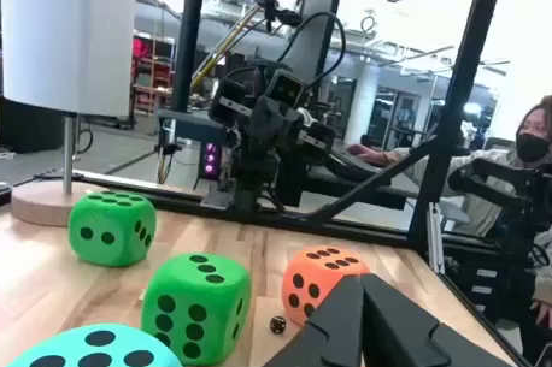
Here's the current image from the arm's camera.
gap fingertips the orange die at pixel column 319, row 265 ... 33 cm
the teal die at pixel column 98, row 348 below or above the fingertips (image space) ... Below
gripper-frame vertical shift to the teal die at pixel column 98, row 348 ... Down 10 cm
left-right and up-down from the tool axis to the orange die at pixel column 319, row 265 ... Left 2 cm and down 14 cm
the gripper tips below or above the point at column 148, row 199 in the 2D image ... Below
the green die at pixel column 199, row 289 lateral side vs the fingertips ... Left
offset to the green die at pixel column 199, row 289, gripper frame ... Left 12 cm, down 12 cm and forward 20 cm
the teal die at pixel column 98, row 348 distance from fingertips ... 21 cm
